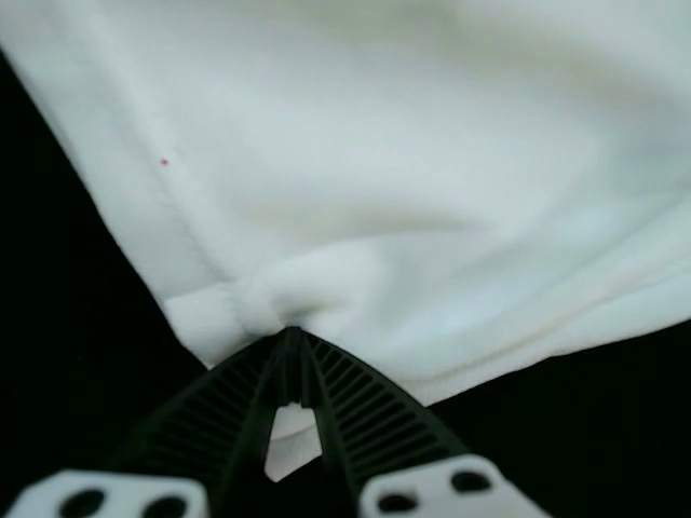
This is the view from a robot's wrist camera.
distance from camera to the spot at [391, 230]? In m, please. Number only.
0.138
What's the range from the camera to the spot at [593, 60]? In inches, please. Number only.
4.5
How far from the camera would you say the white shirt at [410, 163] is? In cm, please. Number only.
11.5
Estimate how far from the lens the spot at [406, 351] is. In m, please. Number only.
0.150
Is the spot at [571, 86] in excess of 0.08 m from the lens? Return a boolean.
True
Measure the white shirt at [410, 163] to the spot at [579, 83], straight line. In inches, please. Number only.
1.7
